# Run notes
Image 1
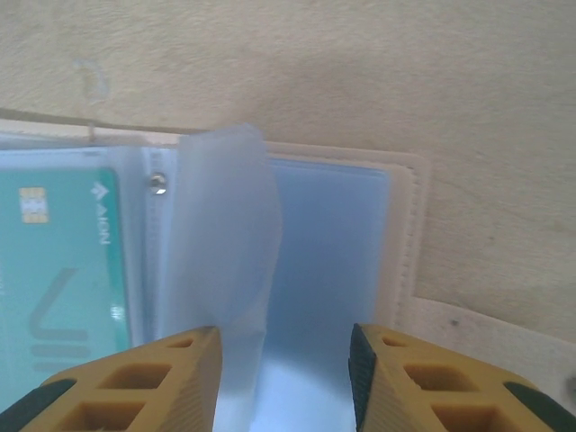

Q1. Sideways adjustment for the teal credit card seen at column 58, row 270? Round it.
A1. left: 7 cm

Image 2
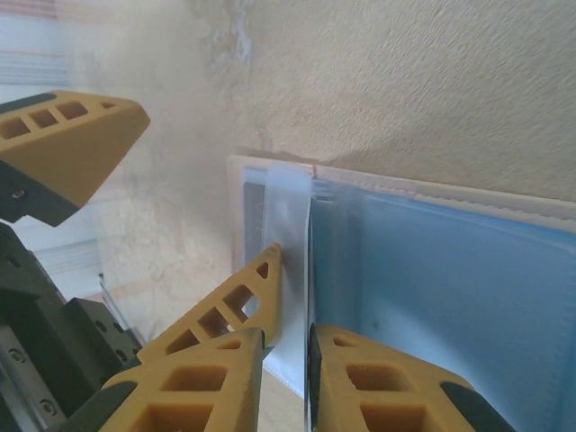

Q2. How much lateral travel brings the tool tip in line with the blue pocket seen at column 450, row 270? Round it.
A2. right: 4 cm

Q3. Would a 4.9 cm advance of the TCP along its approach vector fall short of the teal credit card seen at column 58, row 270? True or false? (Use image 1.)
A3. false

